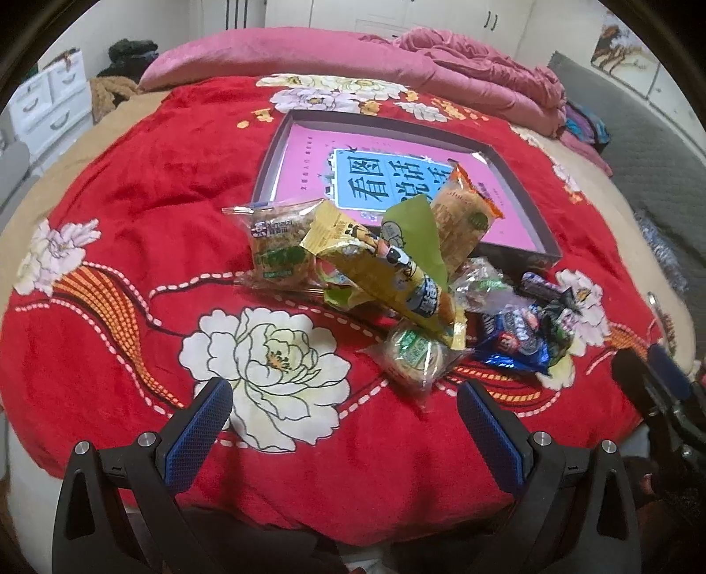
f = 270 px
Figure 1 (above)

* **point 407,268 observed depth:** 0.139 meters
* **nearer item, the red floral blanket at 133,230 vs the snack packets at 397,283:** the snack packets
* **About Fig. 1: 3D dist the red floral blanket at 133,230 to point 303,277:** 0.177 meters
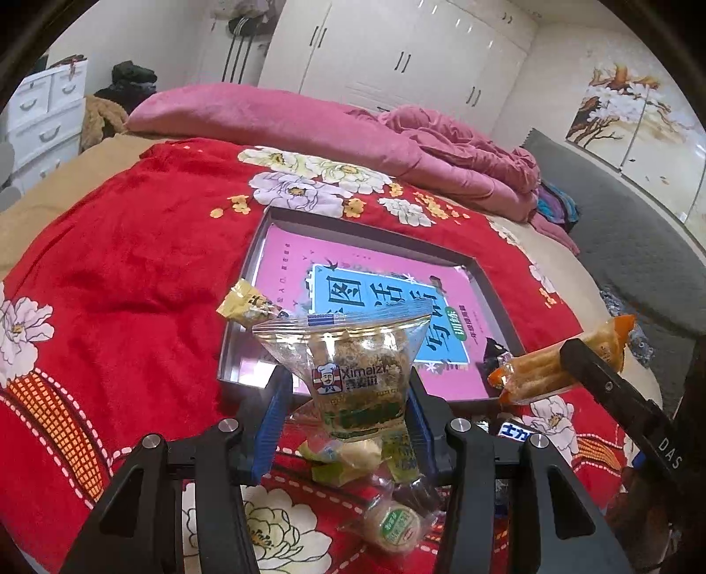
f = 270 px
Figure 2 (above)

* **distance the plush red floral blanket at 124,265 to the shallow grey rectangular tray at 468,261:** 0.439 meters
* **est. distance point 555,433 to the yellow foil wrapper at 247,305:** 0.340 meters
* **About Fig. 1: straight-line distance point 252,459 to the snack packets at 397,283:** 0.124 meters
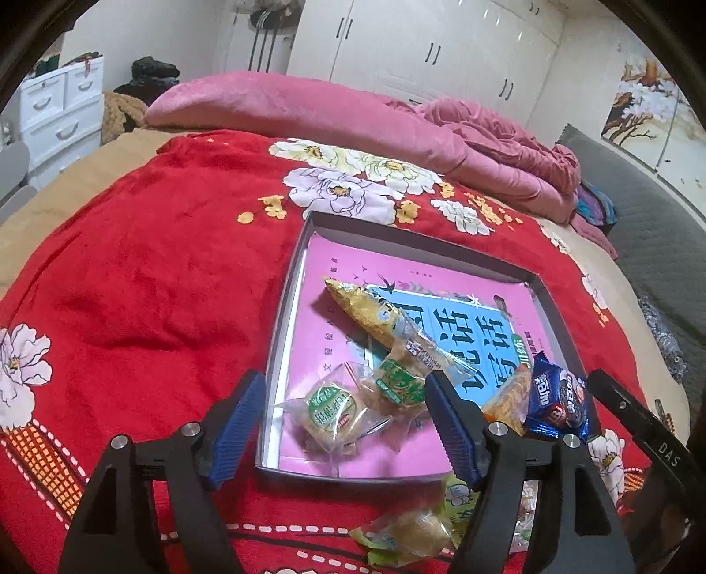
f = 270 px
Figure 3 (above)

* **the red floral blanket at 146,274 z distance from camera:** 0.181 meters
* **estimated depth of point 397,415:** 0.144 meters
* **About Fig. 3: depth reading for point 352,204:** 0.324 meters
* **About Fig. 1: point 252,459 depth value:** 0.122 meters
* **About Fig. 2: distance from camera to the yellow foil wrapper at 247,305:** 0.183 meters
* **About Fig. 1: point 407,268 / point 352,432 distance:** 0.095 meters
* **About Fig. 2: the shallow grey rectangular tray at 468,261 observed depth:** 0.376 meters
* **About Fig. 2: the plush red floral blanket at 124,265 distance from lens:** 0.200 meters
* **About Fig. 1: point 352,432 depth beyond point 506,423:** 0.068 meters
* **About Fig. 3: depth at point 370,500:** 0.127 meters
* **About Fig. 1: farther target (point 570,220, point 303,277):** point 570,220
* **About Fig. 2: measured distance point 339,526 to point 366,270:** 0.260 meters
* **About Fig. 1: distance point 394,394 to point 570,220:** 0.393 meters
